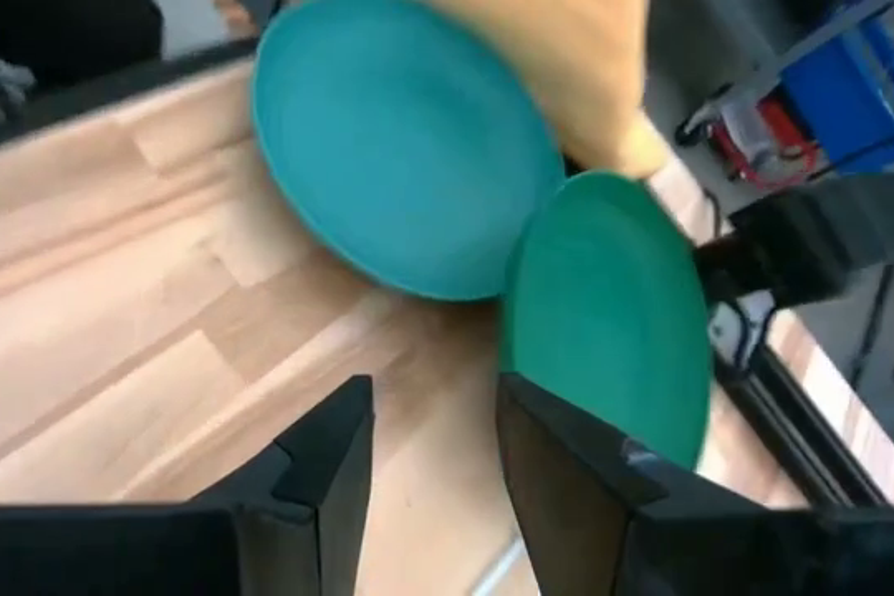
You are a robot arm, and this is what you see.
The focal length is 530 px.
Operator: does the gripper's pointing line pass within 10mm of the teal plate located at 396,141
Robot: no
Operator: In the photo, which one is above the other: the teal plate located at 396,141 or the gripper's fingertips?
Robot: the teal plate located at 396,141
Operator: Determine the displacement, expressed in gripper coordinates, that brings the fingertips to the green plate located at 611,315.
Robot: right by 171mm / down by 103mm / forward by 292mm
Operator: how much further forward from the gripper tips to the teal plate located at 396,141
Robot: 323mm
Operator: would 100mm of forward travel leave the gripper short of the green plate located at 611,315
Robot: yes
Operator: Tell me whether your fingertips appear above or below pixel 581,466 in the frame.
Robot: above
